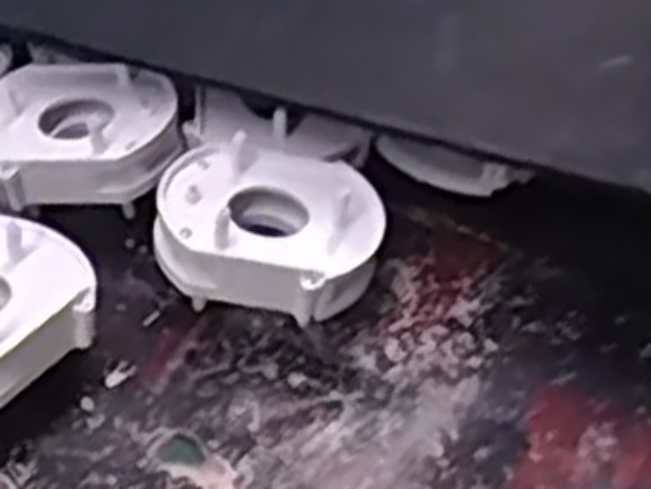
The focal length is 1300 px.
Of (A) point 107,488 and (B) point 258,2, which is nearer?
(A) point 107,488

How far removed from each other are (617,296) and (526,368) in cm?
5.0

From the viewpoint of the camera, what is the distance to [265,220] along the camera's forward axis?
0.428 m

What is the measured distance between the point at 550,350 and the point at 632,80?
96 mm

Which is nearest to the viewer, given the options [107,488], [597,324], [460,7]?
[107,488]

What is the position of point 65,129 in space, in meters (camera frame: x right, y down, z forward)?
(-0.089, -0.039, 0.454)

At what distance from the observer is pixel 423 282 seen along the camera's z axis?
0.442m

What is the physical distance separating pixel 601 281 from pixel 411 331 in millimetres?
70

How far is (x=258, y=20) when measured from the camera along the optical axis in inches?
18.62

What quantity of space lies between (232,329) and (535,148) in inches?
4.42

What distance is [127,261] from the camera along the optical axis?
44.6 cm

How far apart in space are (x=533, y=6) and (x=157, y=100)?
0.144 metres

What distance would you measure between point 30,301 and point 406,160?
144 mm

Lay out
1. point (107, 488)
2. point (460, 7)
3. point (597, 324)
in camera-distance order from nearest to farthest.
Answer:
point (107, 488) < point (597, 324) < point (460, 7)

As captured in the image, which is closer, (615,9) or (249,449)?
(249,449)

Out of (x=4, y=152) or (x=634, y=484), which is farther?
(x=4, y=152)

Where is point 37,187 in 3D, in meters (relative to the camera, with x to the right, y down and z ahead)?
(-0.095, -0.019, 0.437)

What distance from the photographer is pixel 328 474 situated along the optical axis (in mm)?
373

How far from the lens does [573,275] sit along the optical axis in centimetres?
44.2

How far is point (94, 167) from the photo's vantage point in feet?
1.418

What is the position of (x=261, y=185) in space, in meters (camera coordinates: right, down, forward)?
(-0.021, -0.019, 0.429)

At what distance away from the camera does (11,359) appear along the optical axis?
36.6 cm

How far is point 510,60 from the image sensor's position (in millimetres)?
450
